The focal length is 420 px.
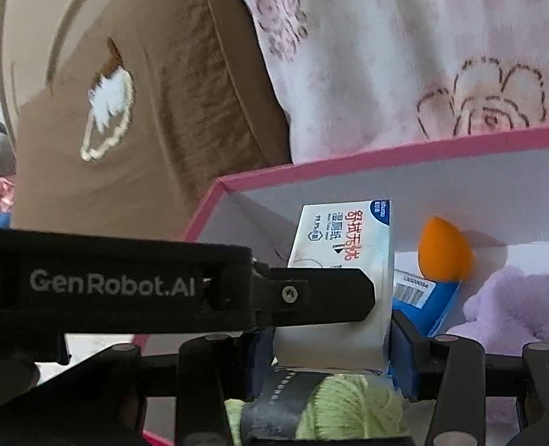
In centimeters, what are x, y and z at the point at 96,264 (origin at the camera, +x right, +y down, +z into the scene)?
(-3.2, 0.7, 7.2)

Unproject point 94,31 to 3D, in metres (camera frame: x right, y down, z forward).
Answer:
(-0.244, -0.247, 0.483)

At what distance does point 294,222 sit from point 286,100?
0.353 feet

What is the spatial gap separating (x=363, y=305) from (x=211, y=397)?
0.062m

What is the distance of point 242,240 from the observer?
365 mm

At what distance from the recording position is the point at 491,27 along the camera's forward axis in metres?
0.214

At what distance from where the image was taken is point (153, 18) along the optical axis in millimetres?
375

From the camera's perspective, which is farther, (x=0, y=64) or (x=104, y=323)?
(x=0, y=64)

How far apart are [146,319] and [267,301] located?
29 mm

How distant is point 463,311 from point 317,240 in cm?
14.8

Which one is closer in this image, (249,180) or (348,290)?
(348,290)

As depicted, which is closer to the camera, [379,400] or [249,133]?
[379,400]

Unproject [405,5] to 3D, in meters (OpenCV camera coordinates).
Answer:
(0.080, -0.141, 0.239)

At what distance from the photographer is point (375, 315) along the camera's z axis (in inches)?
4.95

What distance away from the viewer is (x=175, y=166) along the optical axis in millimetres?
398

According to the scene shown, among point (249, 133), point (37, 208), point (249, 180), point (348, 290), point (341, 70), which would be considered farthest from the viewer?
point (37, 208)

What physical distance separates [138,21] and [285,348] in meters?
0.388

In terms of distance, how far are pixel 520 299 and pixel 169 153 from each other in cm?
32.3

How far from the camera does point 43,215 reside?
584mm

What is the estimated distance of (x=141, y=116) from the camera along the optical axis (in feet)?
1.347

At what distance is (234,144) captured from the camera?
15.11 inches

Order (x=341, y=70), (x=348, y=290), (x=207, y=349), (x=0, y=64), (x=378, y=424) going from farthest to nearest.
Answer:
(x=0, y=64), (x=341, y=70), (x=378, y=424), (x=348, y=290), (x=207, y=349)

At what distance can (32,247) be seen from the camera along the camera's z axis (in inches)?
2.57
